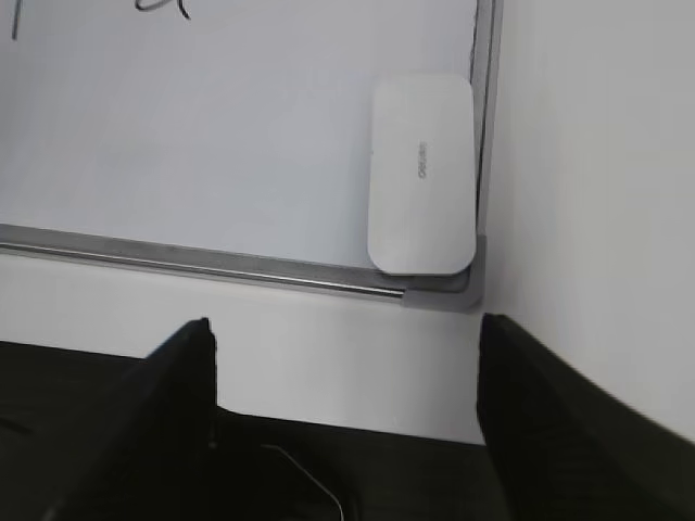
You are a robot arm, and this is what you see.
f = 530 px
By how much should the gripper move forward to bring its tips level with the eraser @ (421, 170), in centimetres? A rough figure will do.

20 cm

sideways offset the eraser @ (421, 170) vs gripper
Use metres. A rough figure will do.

0.05 m to the right

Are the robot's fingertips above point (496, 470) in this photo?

yes

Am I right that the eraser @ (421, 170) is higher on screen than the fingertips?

yes

